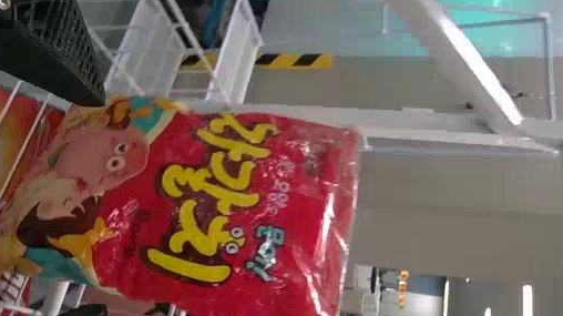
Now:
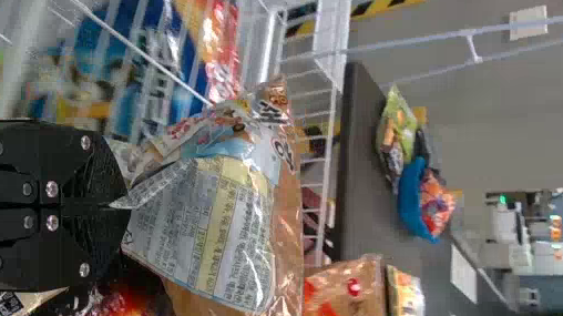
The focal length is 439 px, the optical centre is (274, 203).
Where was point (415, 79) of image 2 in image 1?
hidden
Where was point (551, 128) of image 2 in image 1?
[420, 222]
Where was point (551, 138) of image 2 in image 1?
[418, 230]
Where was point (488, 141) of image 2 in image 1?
[363, 221]
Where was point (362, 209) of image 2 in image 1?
hidden
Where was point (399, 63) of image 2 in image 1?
hidden
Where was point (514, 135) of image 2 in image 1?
[387, 222]
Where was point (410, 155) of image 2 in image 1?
hidden
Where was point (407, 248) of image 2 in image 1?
out of view
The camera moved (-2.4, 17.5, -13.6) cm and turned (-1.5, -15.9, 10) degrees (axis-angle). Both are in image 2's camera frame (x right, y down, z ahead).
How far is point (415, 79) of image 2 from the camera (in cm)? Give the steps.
Same point in image 1: hidden, so can't triangulate
Estimated depth ≈ 174.8 cm
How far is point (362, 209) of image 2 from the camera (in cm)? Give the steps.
Same point in image 1: hidden, so can't triangulate
Estimated depth ≈ 125.5 cm
